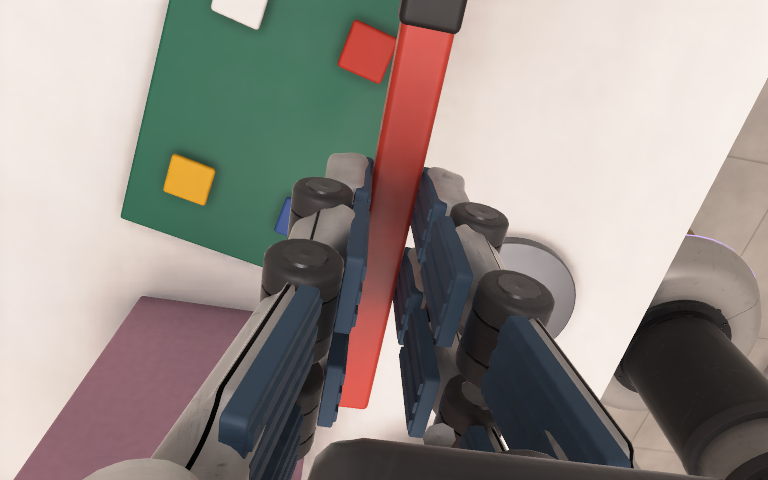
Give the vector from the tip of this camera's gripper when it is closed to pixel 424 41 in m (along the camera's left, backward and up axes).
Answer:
(-0.010, 0.018, 0.056)

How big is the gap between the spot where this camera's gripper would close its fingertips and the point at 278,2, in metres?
0.187

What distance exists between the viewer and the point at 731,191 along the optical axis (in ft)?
3.853

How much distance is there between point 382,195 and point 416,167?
13mm

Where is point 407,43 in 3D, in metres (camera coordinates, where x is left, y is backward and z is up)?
(-0.006, -0.132, 0.050)

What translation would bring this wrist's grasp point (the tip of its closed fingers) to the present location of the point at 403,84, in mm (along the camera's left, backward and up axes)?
(-5, 13, 47)

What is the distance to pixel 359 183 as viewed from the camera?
133mm

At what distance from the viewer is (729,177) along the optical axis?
1.158 meters

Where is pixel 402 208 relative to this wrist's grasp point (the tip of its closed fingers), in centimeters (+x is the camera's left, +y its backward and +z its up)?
(-0.5, -0.3, 1.5)

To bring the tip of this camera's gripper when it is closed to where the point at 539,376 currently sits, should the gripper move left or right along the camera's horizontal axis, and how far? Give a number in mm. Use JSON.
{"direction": "right", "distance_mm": 25}

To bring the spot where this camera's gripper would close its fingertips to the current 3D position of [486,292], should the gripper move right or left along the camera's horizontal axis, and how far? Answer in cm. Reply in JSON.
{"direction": "right", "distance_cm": 1.9}

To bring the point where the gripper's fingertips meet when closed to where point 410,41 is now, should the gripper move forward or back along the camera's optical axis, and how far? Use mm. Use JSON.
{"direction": "back", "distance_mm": 18}

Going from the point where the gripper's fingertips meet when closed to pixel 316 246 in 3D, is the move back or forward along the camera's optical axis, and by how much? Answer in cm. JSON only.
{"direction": "back", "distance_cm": 5.1}

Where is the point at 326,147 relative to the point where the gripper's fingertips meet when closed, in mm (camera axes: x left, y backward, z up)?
(34, -159, 61)

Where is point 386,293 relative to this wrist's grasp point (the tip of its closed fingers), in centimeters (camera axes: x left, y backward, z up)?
(-0.1, -1.7, -1.1)

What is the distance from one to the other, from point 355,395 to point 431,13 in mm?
128

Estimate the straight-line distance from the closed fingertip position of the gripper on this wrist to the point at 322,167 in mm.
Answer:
176

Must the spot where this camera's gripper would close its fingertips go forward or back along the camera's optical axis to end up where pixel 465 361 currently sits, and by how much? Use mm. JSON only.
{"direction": "back", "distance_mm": 46}

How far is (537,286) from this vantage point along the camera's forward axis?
101 mm
